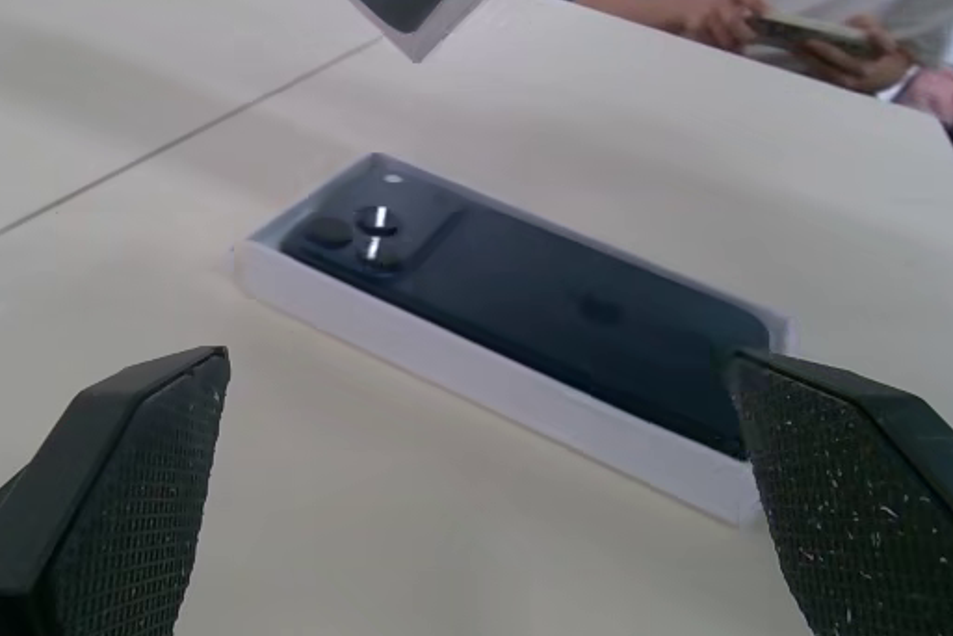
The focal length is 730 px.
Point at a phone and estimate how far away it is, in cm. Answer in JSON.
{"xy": [777, 30], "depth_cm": 89.3}
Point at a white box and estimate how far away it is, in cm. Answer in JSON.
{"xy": [638, 449], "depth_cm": 20.2}
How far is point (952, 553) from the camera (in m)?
0.060
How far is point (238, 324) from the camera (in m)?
0.234
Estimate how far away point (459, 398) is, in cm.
22.5
